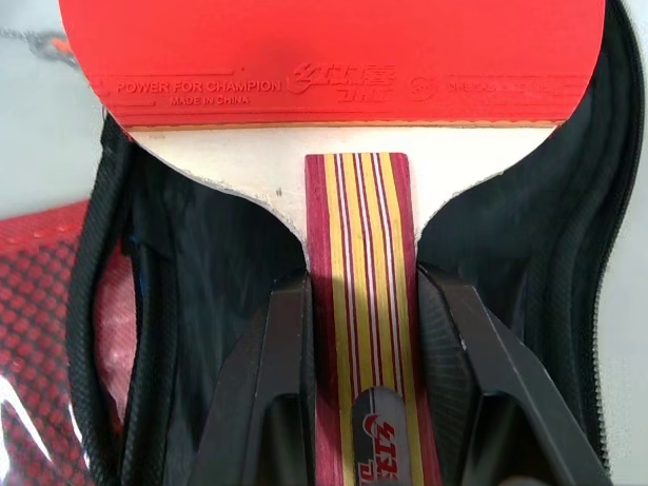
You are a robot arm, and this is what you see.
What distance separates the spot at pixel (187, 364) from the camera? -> 0.123 metres.
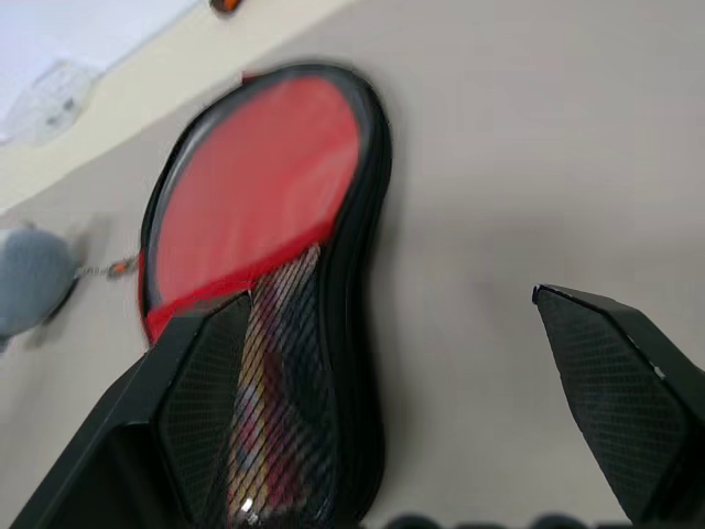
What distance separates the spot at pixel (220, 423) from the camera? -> 0.081 metres.
